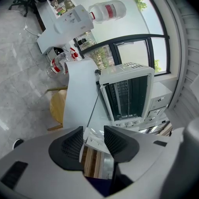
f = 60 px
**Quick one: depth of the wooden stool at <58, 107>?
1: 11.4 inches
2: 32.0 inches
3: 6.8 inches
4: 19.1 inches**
4: 19.1 inches

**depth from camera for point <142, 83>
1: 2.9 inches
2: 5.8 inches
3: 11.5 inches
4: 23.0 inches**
3: 11.5 inches

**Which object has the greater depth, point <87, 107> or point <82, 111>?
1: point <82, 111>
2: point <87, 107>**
2: point <87, 107>

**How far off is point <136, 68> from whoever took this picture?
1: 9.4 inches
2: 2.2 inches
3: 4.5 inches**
1: 9.4 inches

